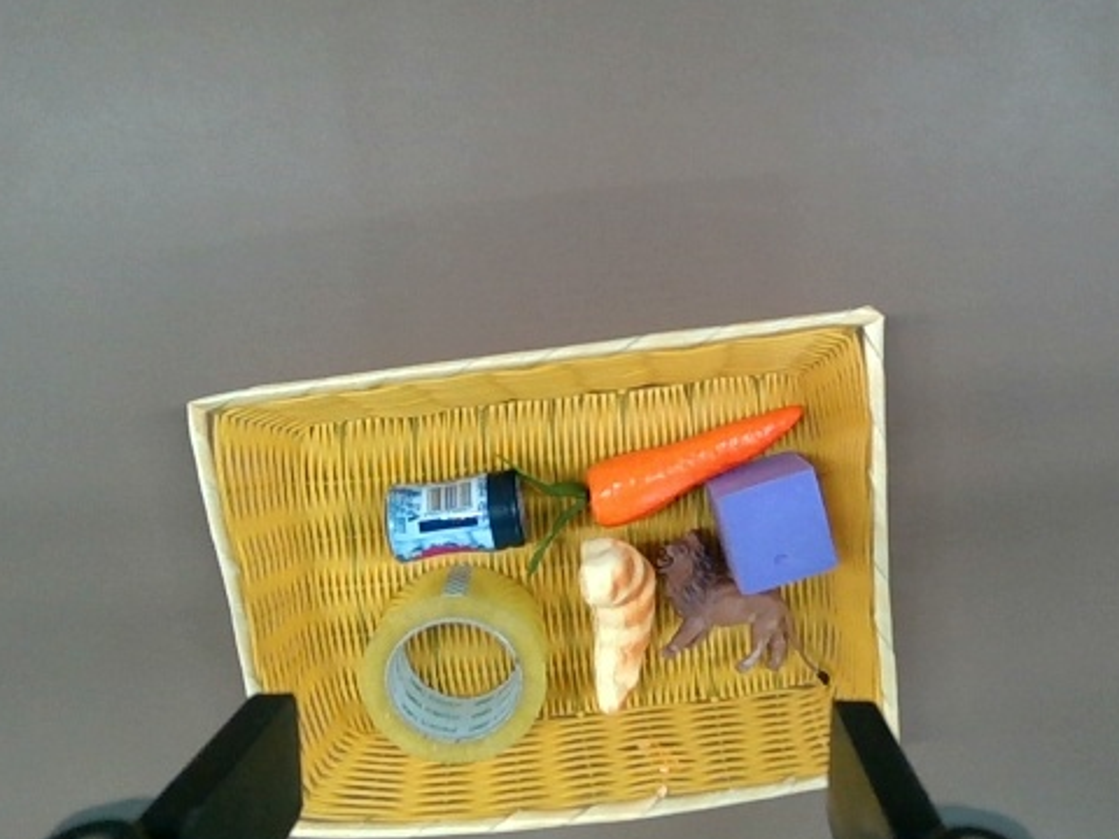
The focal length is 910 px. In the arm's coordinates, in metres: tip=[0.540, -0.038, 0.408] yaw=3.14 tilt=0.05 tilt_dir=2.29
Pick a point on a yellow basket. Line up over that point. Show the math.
Yellow basket: at (297, 460)
Spot straight below the gripper: (586, 391)
Error right in the image: about -0.180 m
Error up in the image: about -0.041 m
Image right, in the arm's axes = (cos(yaw), sin(yaw)) = (cos(3.14), sin(3.14)) = (-1.000, 0.002)
Image up, in the arm's axes = (-sin(yaw), cos(yaw)) = (-0.002, -1.000)
Move = error right * image right + error up * image up = -0.180 * (-1.000, 0.002) + (-0.041) * (-0.002, -1.000) = (0.180, 0.041) m
Goal = tip + move = (0.540, -0.038) + (0.180, 0.041) = (0.720, 0.003) m
Distance to move = sqrt(0.180^2 + 0.041^2) = 0.185 m
Already lined up (within 0.02 m)? 0.185 >= 0.02, so no
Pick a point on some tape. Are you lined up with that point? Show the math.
Tape: at (432, 725)
Spot straight below the gripper: (586, 391)
Error right in the image: about -0.101 m
Error up in the image: about -0.207 m
Image right, in the arm's axes = (cos(yaw), sin(yaw)) = (cos(3.14), sin(3.14)) = (-1.000, 0.002)
Image up, in the arm's axes = (-sin(yaw), cos(yaw)) = (-0.002, -1.000)
Move = error right * image right + error up * image up = -0.101 * (-1.000, 0.002) + (-0.207) * (-0.002, -1.000) = (0.101, 0.207) m
Goal = tip + move = (0.540, -0.038) + (0.101, 0.207) = (0.641, 0.169) m
Distance to move = sqrt(0.101^2 + 0.207^2) = 0.230 m
Lined up (within 0.02 m)? 0.230 >= 0.02, so no
